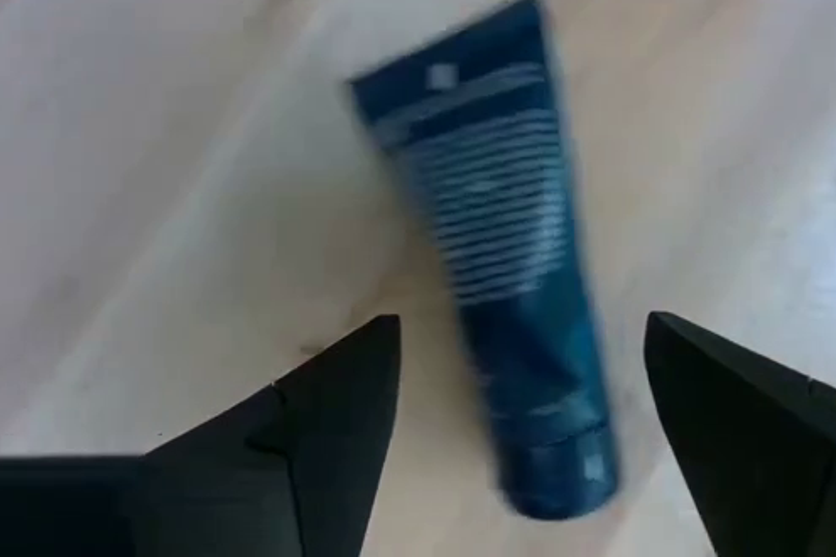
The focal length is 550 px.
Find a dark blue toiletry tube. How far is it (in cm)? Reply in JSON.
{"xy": [458, 103], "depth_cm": 9.9}
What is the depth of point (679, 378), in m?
0.092
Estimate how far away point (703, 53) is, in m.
0.147
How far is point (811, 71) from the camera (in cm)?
15.8
